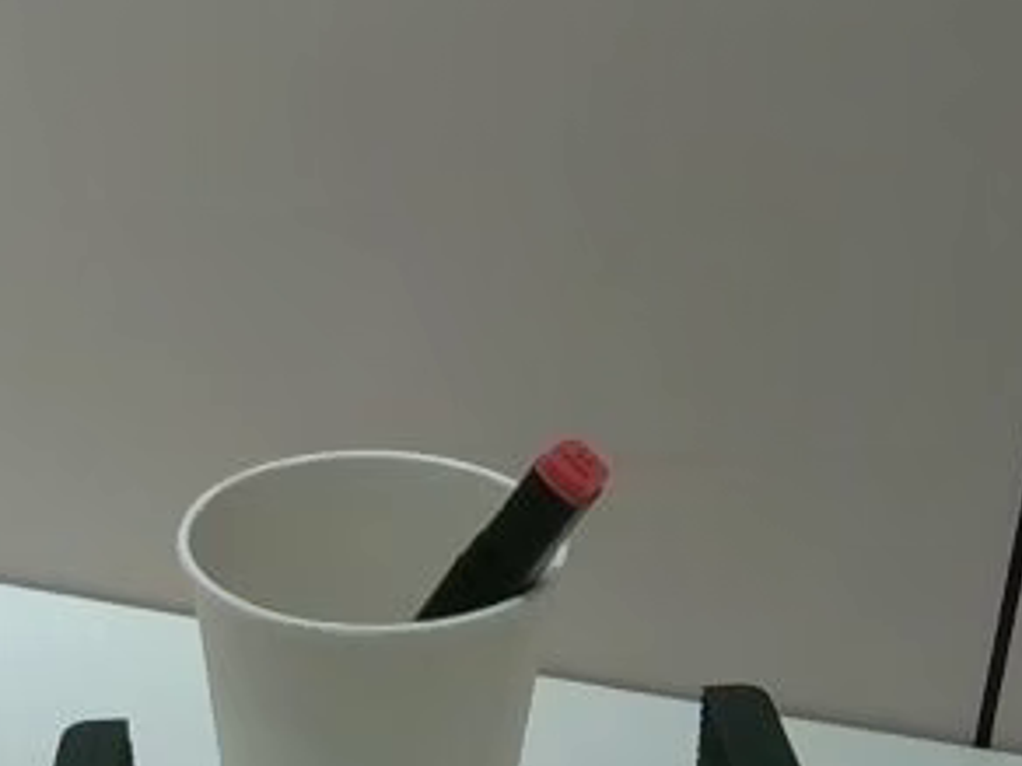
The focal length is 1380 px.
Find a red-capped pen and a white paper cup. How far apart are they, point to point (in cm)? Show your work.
Red-capped pen: at (512, 529), depth ≈ 27.2 cm
White paper cup: at (362, 729), depth ≈ 27.4 cm
Difference in the image plane ≈ 5.0 cm
Depth difference = 27.4 - 27.2 = 0.2 cm
Total distance = √(difference in the image plane² + depth difference²) = √(5.0² + 0.2²) = 5.0 cm
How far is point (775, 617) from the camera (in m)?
0.418
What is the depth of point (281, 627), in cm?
26.6
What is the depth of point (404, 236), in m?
0.409
